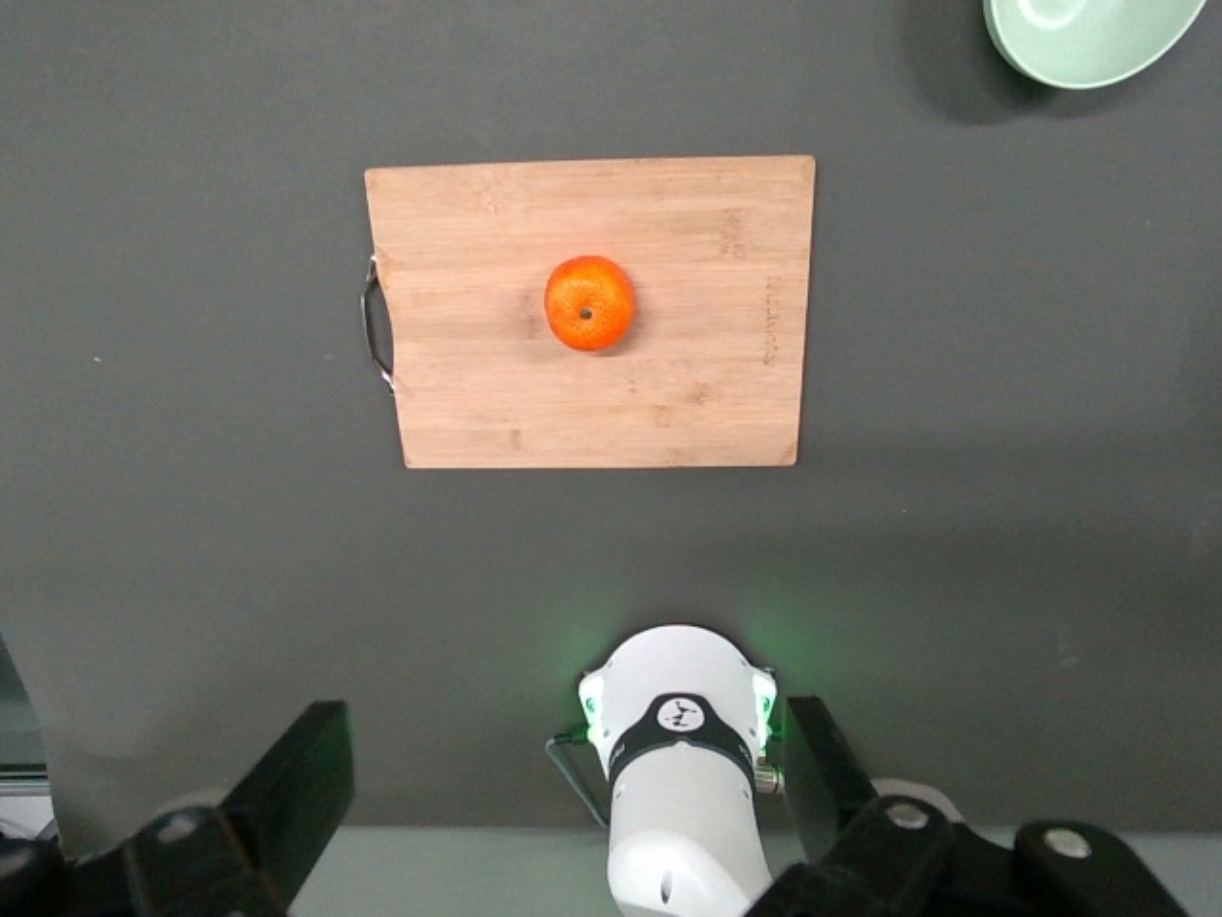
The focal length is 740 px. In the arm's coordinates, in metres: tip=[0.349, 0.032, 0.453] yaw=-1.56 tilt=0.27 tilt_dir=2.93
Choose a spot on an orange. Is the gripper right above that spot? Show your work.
Orange: at (587, 297)
Going straight down, the gripper lands at: (636, 351)
Gap right in the image ≈ -0.032 m
Gap up in the image ≈ 0.049 m
Image right, in the arm's axes = (cos(yaw), sin(yaw)) = (cos(-1.56), sin(-1.56)) = (0.011, -1.000)
Image up, in the arm's axes = (-sin(yaw), cos(yaw)) = (1.000, 0.011)
Move = gap right × image right + gap up × image up = -0.032 × (0.011, -1.000) + 0.049 × (1.000, 0.011) = (0.049, 0.033) m
Goal = tip + move = (0.349, 0.032) + (0.049, 0.033) = (0.398, 0.065) m
Length of the move = √(0.049² + 0.033²) = 0.059 m
Lined up (within 0.02 m)? 0.059 ≥ 0.02, so no
